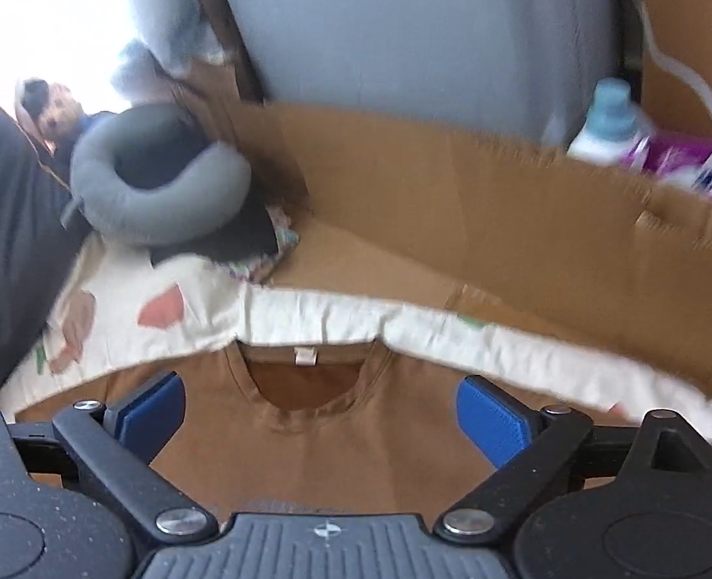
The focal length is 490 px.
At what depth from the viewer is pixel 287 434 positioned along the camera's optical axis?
51.9 cm

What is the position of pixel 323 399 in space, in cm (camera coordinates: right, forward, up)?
(-3.6, 53.8, -12.3)

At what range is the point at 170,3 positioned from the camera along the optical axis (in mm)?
551

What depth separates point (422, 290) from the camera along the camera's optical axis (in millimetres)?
639

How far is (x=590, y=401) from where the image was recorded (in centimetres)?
45.6

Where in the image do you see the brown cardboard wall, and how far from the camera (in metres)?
[565,214], 0.420 metres

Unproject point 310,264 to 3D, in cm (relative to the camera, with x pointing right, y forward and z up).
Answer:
(-6.7, 72.4, 3.7)

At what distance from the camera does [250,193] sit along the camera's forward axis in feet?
2.479

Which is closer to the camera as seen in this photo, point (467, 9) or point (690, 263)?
point (690, 263)

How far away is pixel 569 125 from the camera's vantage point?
0.470 meters

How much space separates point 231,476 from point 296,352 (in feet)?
0.551

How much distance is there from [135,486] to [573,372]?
0.501 meters

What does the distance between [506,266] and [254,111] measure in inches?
16.05

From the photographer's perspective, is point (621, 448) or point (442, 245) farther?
point (442, 245)

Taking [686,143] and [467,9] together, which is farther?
[467,9]

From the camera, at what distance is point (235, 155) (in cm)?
70.7

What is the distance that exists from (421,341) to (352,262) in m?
0.192

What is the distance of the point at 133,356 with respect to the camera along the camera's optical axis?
619mm
